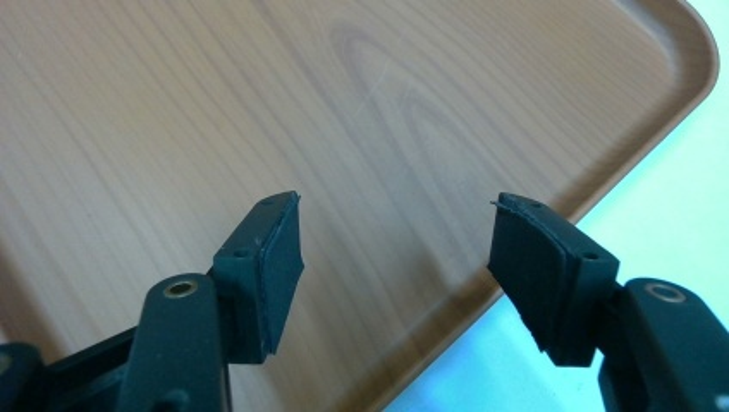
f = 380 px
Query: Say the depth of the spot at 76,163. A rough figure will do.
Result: 13 cm
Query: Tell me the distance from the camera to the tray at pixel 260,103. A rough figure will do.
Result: 14 cm
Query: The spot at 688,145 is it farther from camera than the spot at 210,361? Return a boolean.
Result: True
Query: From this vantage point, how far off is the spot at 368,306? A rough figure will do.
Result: 12 cm
